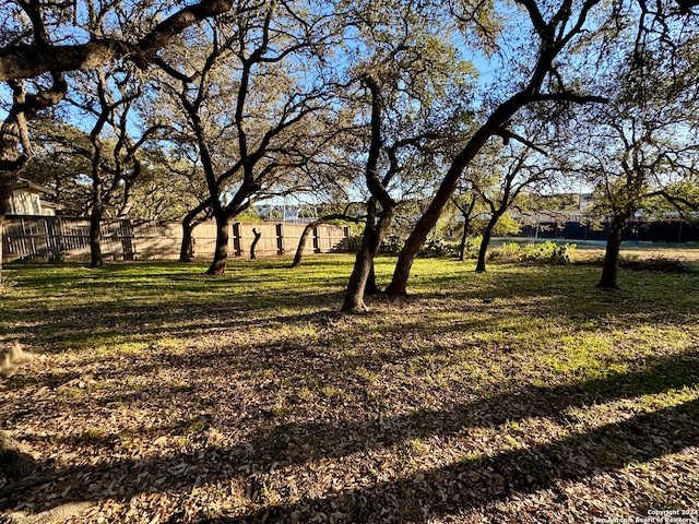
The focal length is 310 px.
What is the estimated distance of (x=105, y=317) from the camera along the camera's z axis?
16.8ft

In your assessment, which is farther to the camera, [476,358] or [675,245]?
[675,245]

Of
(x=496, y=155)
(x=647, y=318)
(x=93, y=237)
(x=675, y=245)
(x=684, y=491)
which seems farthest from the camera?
(x=675, y=245)

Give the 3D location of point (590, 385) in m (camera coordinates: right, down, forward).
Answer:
(2.45, 1.26, 3.20)

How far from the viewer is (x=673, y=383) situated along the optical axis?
3.26 meters

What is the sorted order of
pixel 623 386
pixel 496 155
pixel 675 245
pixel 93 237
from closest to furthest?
pixel 623 386 → pixel 496 155 → pixel 93 237 → pixel 675 245

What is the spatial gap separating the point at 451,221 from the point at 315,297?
10.9 m

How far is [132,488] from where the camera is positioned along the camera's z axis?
6.03ft

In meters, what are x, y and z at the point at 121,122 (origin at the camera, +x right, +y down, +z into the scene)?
(-7.61, -4.65, 10.52)

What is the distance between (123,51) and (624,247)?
940 inches

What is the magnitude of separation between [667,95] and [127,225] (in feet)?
54.3

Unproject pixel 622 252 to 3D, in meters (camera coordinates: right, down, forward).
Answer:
(12.98, -0.44, 14.99)

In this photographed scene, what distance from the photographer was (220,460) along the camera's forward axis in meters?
2.09

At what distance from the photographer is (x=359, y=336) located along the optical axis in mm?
4539

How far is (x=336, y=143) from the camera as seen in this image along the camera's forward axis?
752cm

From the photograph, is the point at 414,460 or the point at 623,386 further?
the point at 623,386

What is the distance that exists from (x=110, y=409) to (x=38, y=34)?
180 inches

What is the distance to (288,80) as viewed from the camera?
27.1 feet

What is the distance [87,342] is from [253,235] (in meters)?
14.0

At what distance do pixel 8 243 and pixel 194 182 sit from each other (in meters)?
6.87

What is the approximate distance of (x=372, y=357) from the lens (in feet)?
12.6

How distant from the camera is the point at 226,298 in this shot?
22.0 ft

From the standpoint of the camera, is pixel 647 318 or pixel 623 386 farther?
pixel 647 318
